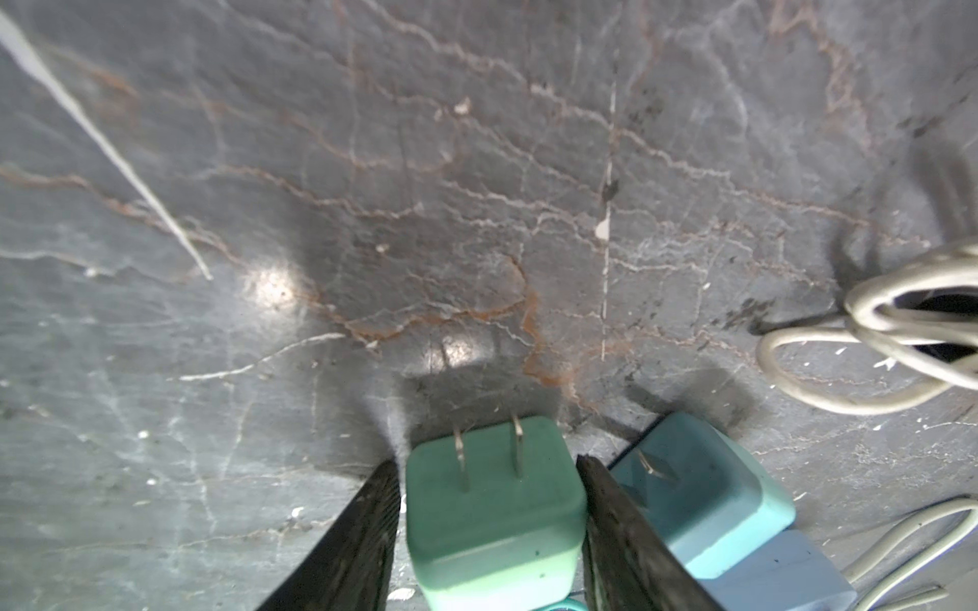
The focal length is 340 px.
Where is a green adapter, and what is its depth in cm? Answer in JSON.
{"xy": [497, 501], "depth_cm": 7.4}
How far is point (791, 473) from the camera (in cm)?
15.0
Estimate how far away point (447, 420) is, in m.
0.090
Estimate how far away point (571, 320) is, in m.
0.083
